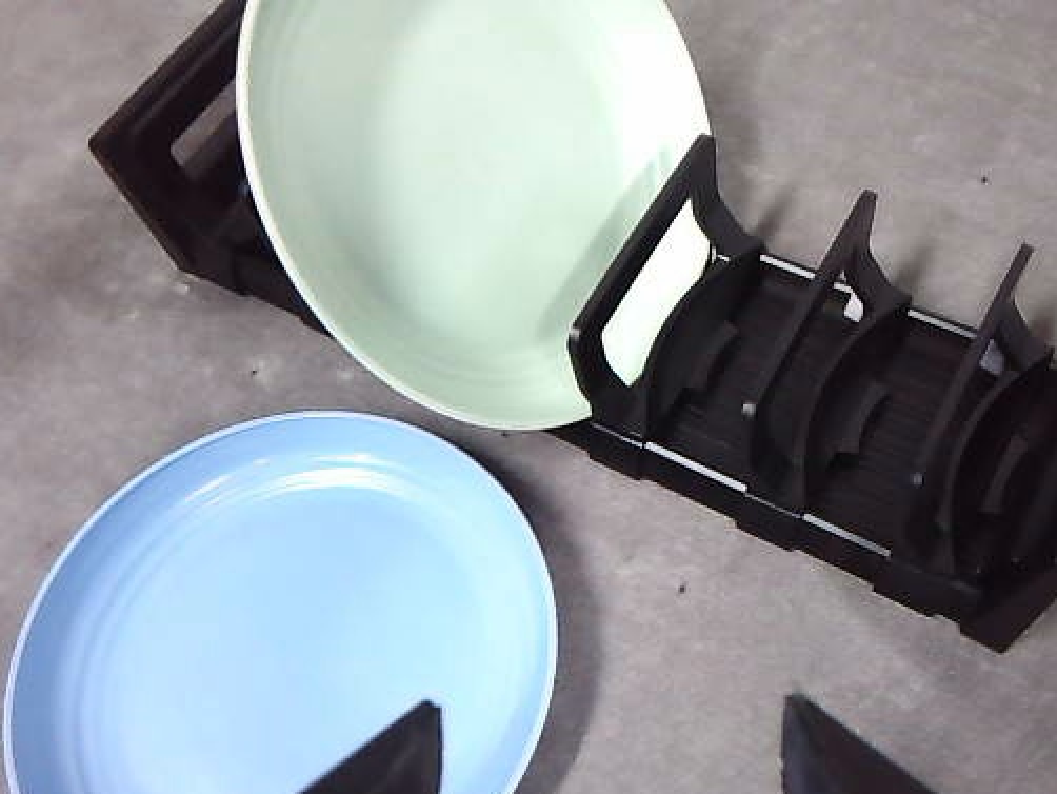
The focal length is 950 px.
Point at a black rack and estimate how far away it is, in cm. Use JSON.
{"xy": [900, 443], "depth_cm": 37.7}
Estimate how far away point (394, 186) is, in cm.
34.4
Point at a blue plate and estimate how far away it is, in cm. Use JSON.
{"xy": [310, 573], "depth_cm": 37.4}
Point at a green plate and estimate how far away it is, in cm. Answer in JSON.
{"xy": [455, 159], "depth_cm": 35.8}
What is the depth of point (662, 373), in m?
0.378
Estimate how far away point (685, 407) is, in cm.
38.9
